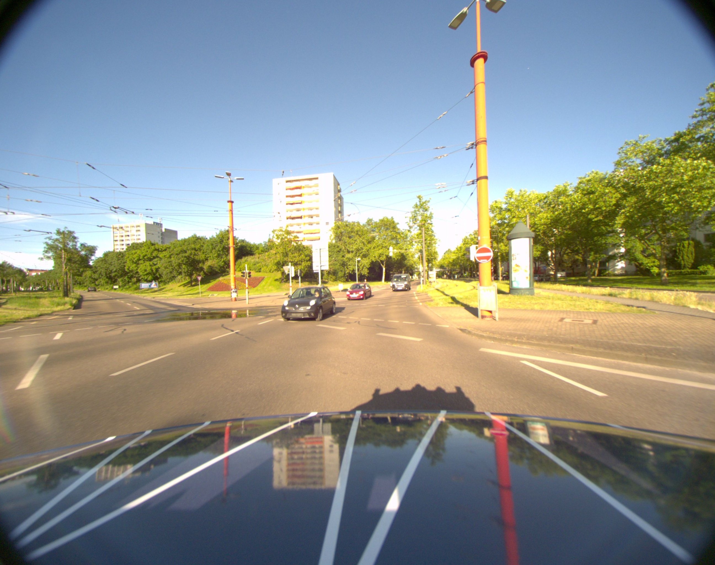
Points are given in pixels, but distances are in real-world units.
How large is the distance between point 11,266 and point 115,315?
8237 cm

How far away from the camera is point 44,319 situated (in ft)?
48.6

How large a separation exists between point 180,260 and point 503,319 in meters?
51.7

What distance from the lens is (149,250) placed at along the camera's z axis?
5515 cm

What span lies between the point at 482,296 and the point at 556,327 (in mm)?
11444

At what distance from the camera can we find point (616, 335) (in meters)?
6.72

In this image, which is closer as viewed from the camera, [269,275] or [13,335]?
[13,335]

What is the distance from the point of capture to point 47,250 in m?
25.3

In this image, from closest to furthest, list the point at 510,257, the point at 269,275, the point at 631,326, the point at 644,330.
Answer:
1. the point at 644,330
2. the point at 631,326
3. the point at 510,257
4. the point at 269,275

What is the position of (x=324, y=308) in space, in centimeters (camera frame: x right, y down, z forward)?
(-154, 103, 1117)

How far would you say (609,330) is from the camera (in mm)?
7451

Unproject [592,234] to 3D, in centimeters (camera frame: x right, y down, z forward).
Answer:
(3363, -732, 3620)

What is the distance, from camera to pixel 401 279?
3385 centimetres

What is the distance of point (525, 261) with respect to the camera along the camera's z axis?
17.2 meters

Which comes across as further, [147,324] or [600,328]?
[147,324]

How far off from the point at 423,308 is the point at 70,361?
44.0 ft

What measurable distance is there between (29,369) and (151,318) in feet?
33.4

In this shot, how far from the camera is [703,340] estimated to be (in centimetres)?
609

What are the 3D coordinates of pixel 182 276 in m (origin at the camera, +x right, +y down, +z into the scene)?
(-39.08, -1.86, 55.63)

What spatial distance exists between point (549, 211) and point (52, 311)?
5293 cm

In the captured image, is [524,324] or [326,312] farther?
[326,312]

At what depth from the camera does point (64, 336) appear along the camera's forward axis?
924 cm

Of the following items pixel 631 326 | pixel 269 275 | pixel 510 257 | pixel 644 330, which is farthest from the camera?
pixel 269 275
